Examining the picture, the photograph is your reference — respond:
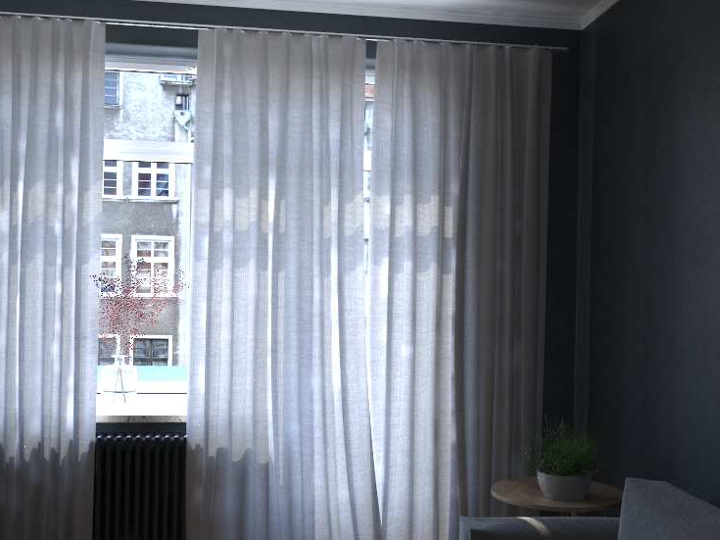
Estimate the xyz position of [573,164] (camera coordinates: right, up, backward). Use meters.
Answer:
(1.18, 0.58, -4.74)

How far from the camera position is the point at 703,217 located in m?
3.34

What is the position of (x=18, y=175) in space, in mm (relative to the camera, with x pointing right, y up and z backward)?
(-1631, 449, -4241)

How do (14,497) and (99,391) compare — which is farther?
(99,391)

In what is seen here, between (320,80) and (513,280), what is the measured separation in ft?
4.65

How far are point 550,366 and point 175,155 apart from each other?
91.5 inches

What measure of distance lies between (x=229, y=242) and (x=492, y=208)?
4.42 feet

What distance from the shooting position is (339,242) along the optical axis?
438 cm

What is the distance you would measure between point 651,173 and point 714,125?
1.85ft

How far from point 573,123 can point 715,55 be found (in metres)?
1.47

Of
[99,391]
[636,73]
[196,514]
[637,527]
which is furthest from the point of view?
[99,391]

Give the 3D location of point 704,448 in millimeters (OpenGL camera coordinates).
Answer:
(1330, -688, -3284)

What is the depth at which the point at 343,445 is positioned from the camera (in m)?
4.40

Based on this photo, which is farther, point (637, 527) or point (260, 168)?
point (260, 168)

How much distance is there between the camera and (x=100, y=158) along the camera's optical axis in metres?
4.34

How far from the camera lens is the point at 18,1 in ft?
14.6

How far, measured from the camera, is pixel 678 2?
11.8 feet

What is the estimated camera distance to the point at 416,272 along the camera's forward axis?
443 cm

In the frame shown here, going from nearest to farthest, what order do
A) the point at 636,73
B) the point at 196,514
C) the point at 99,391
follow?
1. the point at 636,73
2. the point at 196,514
3. the point at 99,391

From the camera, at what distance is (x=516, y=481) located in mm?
4030

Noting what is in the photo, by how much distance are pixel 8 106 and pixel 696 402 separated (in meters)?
3.42

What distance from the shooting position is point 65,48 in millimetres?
4268

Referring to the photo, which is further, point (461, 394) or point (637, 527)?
point (461, 394)
